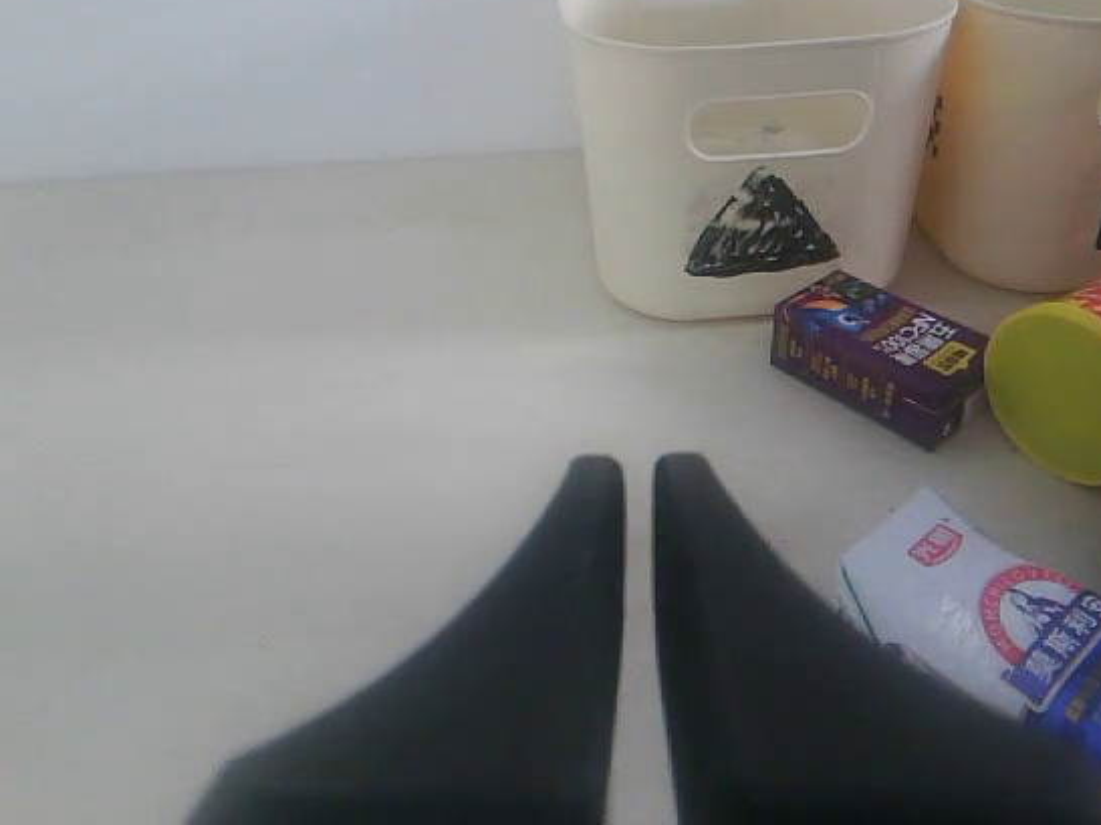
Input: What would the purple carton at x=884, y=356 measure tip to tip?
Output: about 0.093 m
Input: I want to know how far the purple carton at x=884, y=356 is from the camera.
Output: about 0.401 m
